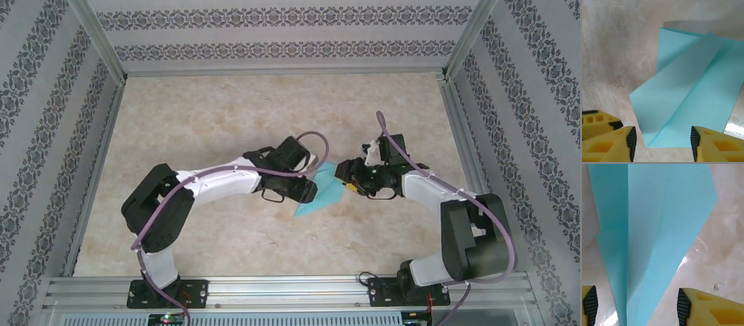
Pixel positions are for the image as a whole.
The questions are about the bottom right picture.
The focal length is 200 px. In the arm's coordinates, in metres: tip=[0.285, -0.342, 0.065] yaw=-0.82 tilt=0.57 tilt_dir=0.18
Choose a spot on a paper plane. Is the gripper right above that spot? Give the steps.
Paper plane: at (652, 202)
Going straight down, the gripper lands at: (614, 273)
Offset right in the picture: about 0.028 m
Offset up in the picture: about 0.052 m
Picture right, in the arm's axes = (cos(yaw), sin(yaw)) = (cos(-0.82), sin(-0.82)) = (0.682, -0.731)
Picture up, in the arm's axes = (-sin(yaw), cos(yaw)) = (0.731, 0.682)
Move = offset right * picture right + offset up * picture up = 0.028 * (0.682, -0.731) + 0.052 * (0.731, 0.682) = (0.057, 0.015) m
Goal = tip + move = (0.285, -0.342) + (0.057, 0.015) = (0.342, -0.327) m
Length of the move = sqrt(0.057^2 + 0.015^2) = 0.059 m
Lined up (within 0.02 m)? 0.059 >= 0.02, so no
